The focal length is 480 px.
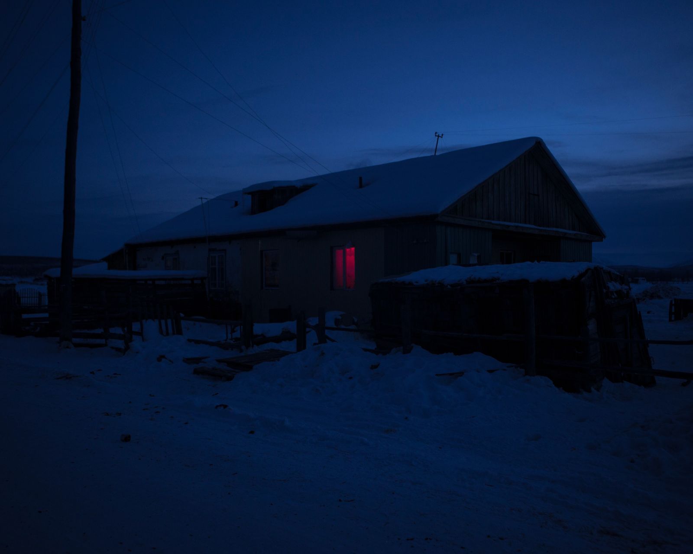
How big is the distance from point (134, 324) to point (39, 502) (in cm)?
1245

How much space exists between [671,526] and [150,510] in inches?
168

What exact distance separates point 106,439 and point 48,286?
17.3 m

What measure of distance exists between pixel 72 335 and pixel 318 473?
11.7 meters

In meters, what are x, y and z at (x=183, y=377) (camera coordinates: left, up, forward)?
(3.38, -2.09, 10.06)

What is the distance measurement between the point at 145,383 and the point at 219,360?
171 cm

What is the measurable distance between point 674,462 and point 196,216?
26119 mm

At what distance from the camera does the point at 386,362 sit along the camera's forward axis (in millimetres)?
9172

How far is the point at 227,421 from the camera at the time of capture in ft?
22.3

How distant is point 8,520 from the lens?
155 inches

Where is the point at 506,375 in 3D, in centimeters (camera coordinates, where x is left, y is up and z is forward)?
(-268, -165, 809)

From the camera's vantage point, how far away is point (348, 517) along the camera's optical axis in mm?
4016

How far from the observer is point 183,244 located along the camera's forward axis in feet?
77.7

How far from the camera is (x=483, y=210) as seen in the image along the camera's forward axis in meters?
16.8

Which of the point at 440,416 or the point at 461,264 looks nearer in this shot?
the point at 440,416

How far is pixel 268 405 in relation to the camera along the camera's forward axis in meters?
7.68

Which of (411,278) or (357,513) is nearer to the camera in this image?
(357,513)

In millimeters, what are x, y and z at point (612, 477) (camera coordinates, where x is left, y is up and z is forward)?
(-2631, -1984, 4793)

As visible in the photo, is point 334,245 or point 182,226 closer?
point 334,245

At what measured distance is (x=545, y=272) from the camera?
8.54 m

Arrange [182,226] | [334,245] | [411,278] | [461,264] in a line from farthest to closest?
[182,226]
[334,245]
[461,264]
[411,278]

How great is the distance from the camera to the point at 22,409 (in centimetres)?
729

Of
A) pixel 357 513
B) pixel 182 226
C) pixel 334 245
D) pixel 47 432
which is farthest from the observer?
pixel 182 226
